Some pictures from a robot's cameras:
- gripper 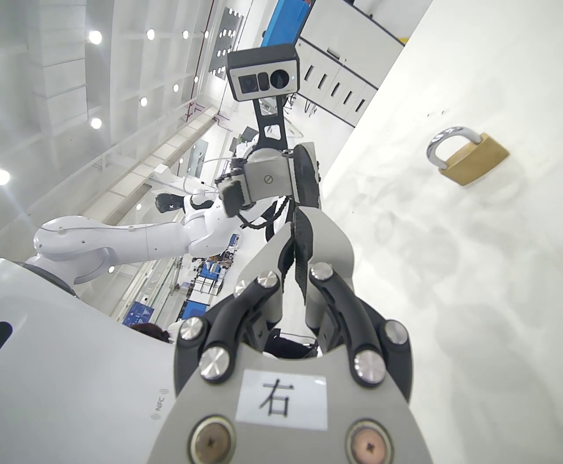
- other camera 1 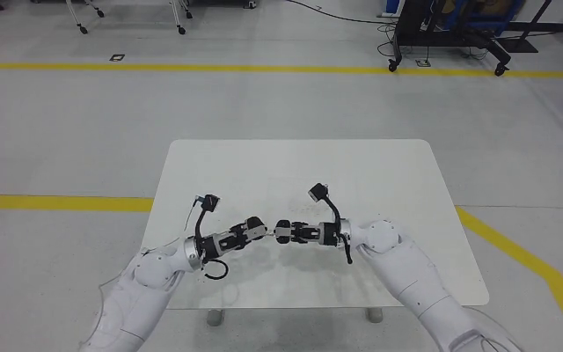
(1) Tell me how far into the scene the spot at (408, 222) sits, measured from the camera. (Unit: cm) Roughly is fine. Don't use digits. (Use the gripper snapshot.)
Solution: Twenty-four centimetres.
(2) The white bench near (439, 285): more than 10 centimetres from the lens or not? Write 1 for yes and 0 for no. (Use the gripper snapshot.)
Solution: 1
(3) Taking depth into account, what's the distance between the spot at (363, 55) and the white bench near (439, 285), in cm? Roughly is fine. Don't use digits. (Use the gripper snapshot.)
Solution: Two hundred ten centimetres.
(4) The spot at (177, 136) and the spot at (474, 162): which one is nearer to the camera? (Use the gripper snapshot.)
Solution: The spot at (474, 162).
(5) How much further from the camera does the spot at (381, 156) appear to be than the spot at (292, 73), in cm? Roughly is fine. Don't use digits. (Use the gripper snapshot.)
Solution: Fifteen centimetres.
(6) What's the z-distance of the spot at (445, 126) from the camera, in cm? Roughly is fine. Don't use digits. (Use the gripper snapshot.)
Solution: Twenty-three centimetres.
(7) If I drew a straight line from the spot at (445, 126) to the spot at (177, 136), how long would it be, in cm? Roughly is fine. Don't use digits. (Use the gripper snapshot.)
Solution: Six hundred fifty-four centimetres.
